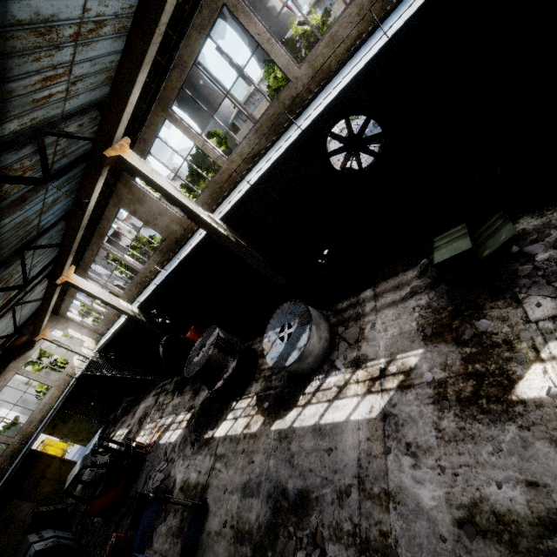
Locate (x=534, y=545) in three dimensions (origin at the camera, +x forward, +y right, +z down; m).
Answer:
(3.29, 3.03, 3.15)

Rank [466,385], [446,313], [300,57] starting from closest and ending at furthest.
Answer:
[466,385], [446,313], [300,57]

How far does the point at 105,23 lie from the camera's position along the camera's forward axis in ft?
24.6

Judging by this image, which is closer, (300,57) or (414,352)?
(414,352)

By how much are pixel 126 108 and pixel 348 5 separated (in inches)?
255

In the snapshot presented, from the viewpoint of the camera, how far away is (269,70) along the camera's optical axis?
21.2 meters

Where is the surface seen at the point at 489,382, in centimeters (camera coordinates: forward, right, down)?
(455, 345, 170)

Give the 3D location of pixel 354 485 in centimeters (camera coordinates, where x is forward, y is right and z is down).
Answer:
(524, 143, 389)

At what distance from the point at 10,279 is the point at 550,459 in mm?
19865

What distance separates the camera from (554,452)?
3.59 metres

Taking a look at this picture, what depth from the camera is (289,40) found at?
67.4 ft

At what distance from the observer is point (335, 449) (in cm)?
596

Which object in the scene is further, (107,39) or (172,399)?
(172,399)

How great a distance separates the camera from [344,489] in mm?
5344

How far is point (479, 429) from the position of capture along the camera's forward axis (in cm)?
431

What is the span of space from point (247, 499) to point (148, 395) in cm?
1423

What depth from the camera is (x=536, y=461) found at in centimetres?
366

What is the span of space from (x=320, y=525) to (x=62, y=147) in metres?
13.3

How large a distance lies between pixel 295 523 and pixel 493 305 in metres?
5.83

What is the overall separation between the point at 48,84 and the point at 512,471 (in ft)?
40.6

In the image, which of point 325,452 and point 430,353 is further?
point 325,452

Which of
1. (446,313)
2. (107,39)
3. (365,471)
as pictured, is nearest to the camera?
(365,471)

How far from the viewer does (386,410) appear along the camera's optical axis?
560 centimetres
